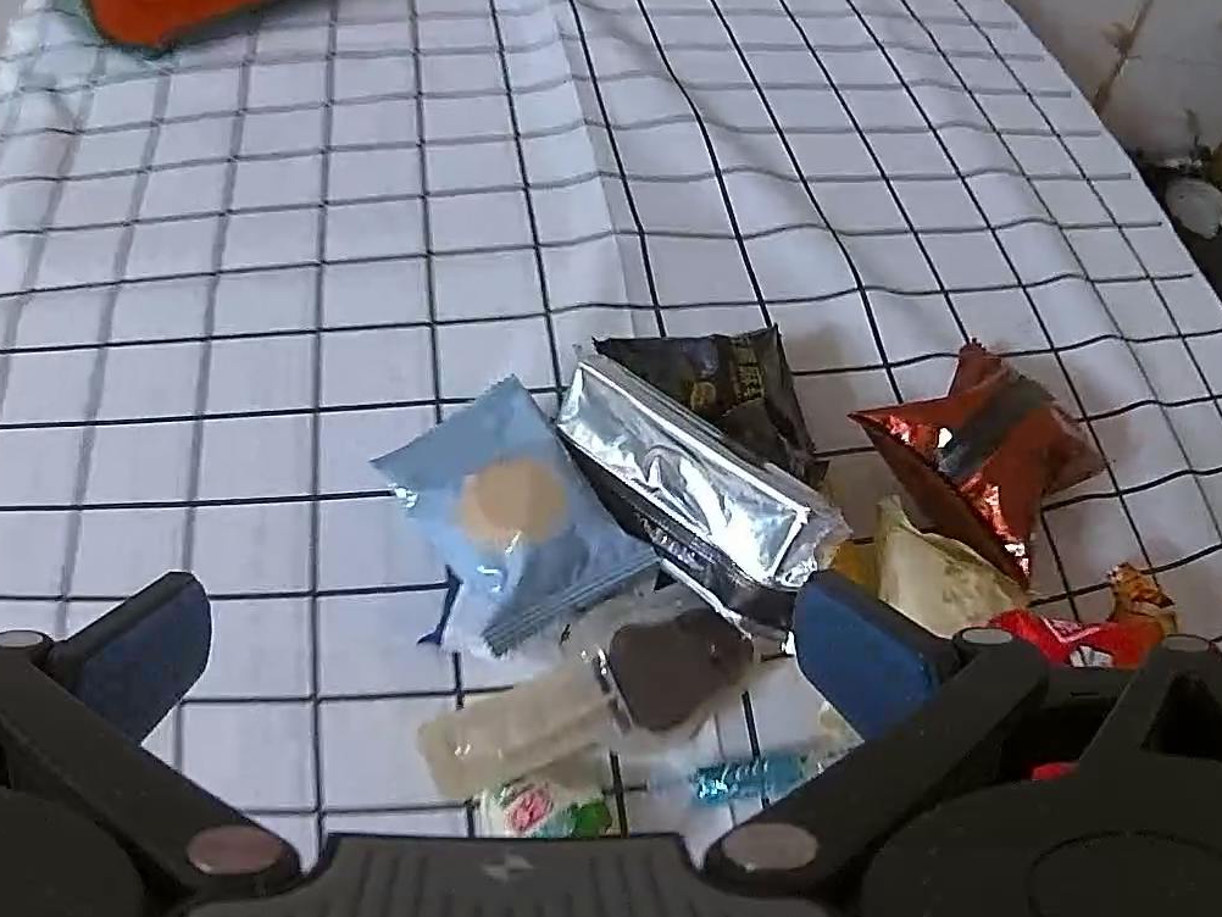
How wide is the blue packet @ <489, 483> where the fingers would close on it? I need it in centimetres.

About 5.2 centimetres.

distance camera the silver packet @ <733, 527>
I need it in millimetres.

About 271 millimetres.

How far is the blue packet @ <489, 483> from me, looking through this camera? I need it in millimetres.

About 294 millimetres.

